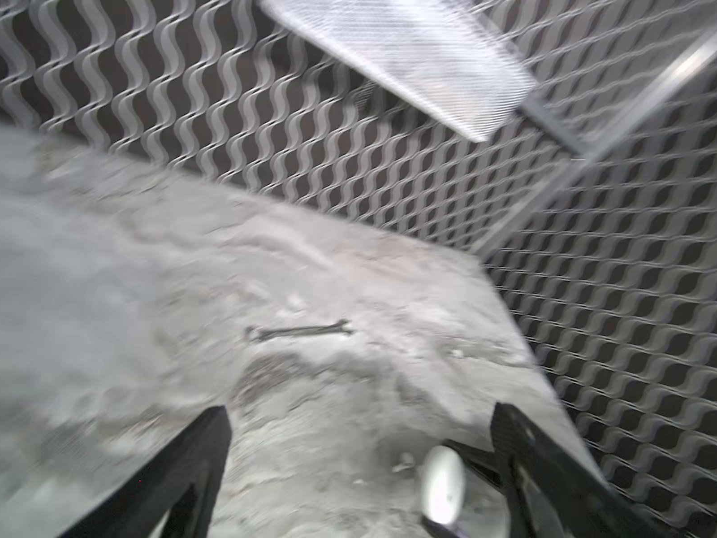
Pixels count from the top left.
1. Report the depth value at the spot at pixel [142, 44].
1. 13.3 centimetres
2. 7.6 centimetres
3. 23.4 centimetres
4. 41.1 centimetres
4.
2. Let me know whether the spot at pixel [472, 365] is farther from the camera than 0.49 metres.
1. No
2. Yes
2.
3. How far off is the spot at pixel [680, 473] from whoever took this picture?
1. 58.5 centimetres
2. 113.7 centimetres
1.
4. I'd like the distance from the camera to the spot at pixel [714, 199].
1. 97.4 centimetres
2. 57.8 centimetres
2.
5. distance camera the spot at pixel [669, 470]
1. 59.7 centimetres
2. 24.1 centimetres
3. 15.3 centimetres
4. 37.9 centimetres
1.
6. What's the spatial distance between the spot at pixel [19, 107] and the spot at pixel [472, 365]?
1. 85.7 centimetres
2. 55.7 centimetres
1.
